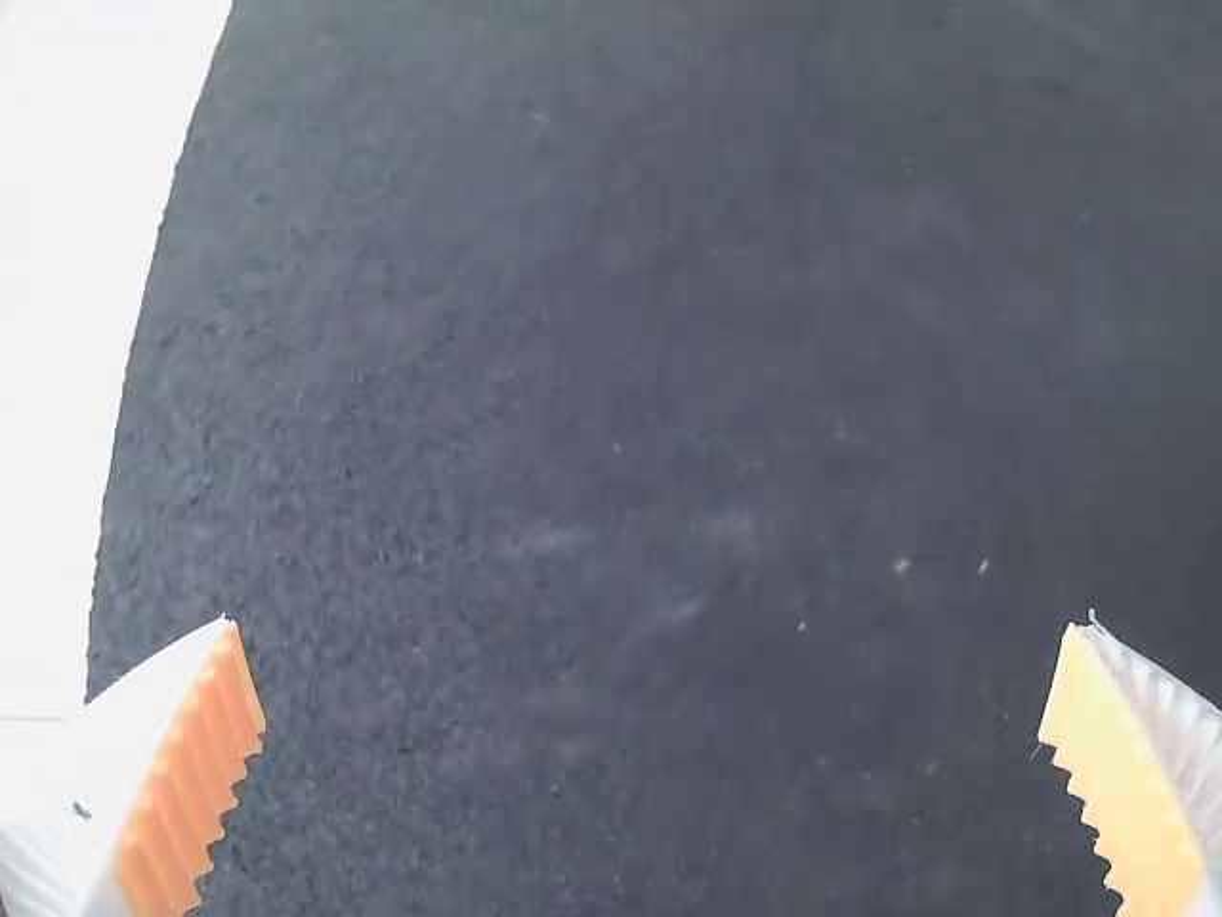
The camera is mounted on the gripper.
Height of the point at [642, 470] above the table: 0 mm
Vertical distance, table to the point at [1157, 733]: 197 mm
